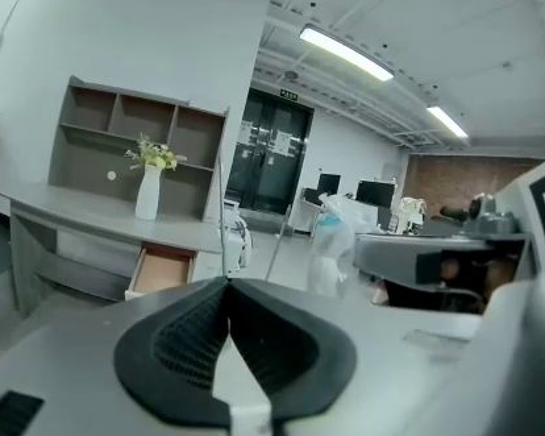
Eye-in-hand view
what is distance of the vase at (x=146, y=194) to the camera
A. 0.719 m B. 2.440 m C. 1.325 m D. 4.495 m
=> A.
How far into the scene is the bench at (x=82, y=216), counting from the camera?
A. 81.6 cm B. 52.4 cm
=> B.
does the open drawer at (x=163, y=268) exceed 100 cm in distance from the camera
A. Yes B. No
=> B.
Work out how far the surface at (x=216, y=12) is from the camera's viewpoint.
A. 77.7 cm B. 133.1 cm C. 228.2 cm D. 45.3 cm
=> A.
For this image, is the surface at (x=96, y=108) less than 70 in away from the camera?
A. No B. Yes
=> B.
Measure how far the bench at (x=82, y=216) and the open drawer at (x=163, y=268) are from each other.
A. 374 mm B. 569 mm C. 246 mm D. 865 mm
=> A.
